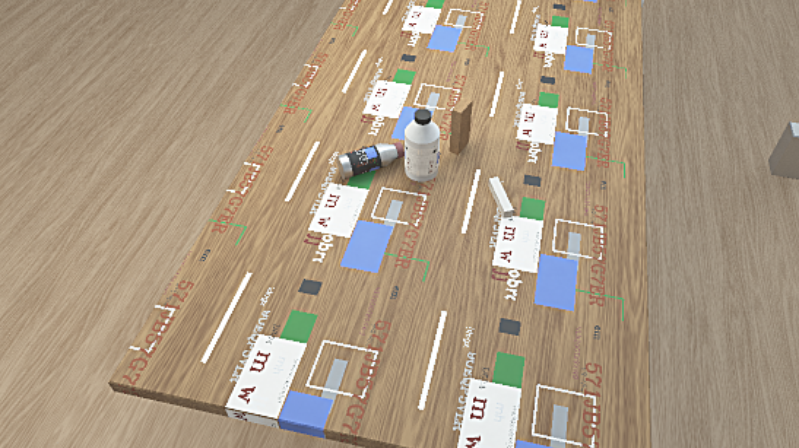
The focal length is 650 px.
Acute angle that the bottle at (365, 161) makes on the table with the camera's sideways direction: 23 degrees
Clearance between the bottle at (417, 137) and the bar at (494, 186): 98 mm
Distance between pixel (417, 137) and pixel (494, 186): 169 mm
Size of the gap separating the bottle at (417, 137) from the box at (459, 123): 41 mm
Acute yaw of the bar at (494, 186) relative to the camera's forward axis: 13 degrees
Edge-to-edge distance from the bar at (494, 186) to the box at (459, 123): 95 mm
